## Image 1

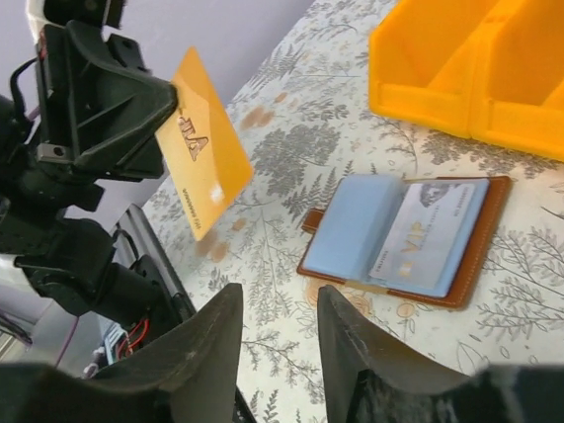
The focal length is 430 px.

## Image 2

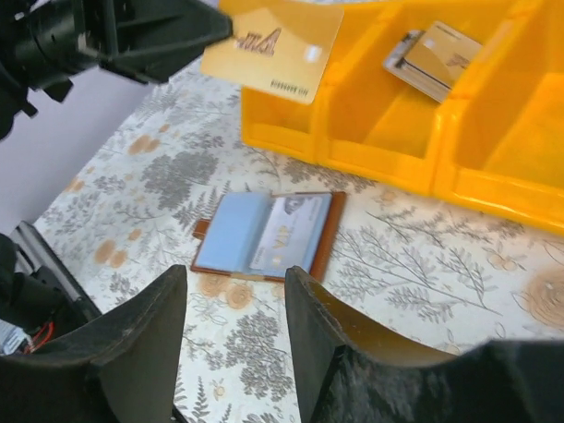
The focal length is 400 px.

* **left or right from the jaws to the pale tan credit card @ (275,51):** right
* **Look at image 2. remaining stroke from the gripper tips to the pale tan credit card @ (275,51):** 0.152 m
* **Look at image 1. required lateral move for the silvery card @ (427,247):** right
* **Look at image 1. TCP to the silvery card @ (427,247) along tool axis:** 0.109 m
